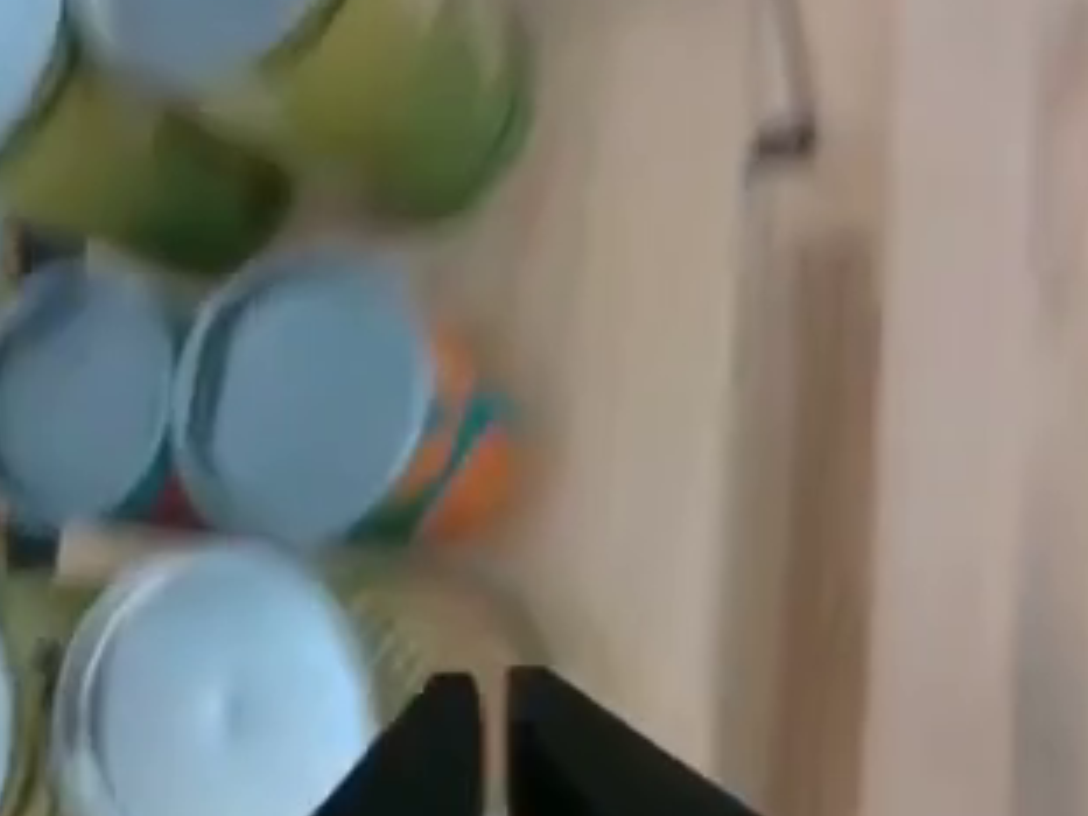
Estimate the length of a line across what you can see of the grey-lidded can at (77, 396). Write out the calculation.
Real span: about 6.4 cm
Edge pixels: (70, 260), (84, 518)
Span in pixels = sqrt((84 - 70)^2 + (518 - 260)^2) = 258 px
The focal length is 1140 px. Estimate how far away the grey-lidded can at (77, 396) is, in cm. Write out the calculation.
Distance = focal length * real span / span in pixels = 1140 * 6.4 / 258 = 28.3 cm
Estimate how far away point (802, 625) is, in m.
0.39
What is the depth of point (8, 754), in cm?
22.1
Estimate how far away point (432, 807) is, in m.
0.07
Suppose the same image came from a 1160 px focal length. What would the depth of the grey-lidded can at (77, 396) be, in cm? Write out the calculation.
Distance = focal length * real span / span in pixels = 1160 * 6.4 / 258 = 28.8 cm
